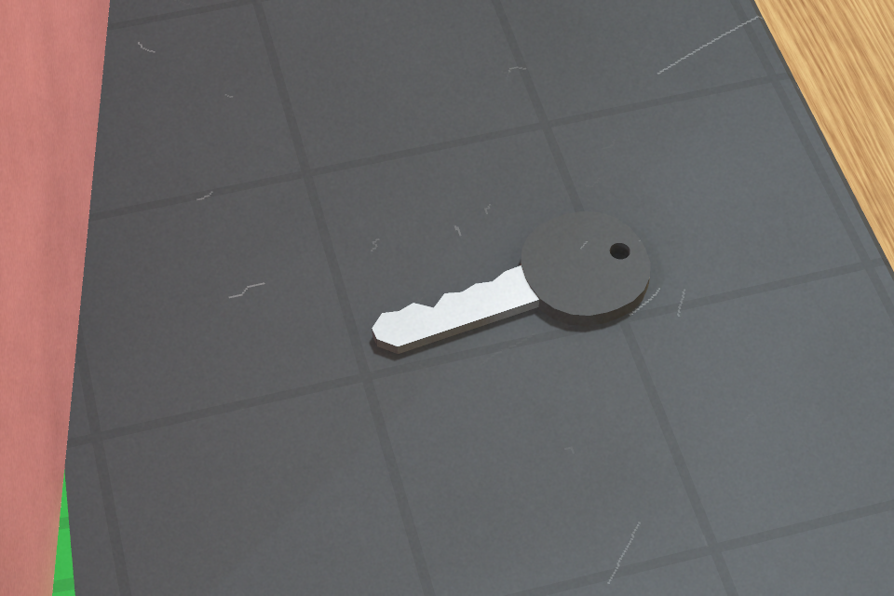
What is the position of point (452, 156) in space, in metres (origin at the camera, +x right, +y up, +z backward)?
(0.001, 0.029, -0.363)

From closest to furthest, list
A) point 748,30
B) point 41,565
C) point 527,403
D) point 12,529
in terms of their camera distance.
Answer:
1. point 12,529
2. point 41,565
3. point 527,403
4. point 748,30

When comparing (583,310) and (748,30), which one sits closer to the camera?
(583,310)

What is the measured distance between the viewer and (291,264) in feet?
1.139

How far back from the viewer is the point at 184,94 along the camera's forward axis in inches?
14.66

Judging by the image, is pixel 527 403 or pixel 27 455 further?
pixel 527 403

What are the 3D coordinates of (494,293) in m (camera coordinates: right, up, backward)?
(0.009, 0.001, -0.340)

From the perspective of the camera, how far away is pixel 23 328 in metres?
0.289

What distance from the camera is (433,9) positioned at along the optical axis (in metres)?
0.387

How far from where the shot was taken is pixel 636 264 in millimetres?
343

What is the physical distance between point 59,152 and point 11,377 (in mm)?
60

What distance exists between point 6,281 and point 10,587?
4.7cm

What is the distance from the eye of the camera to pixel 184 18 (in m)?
0.385

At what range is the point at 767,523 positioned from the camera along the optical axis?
0.315 metres

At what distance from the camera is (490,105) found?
37.1cm

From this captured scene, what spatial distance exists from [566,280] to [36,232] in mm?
101

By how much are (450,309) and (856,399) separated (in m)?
0.078
